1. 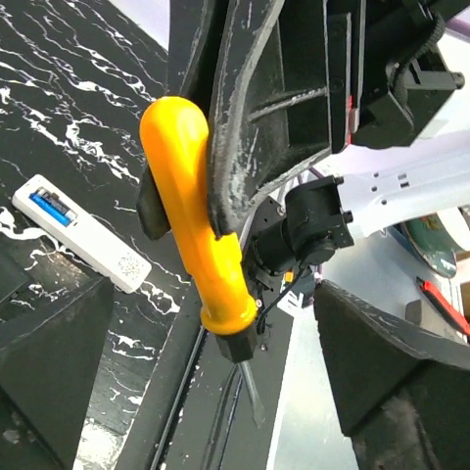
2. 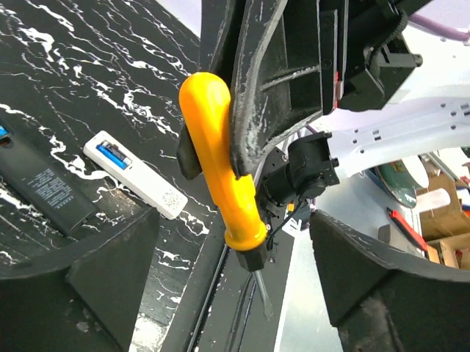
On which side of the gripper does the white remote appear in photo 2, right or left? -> left
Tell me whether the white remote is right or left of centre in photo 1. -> left
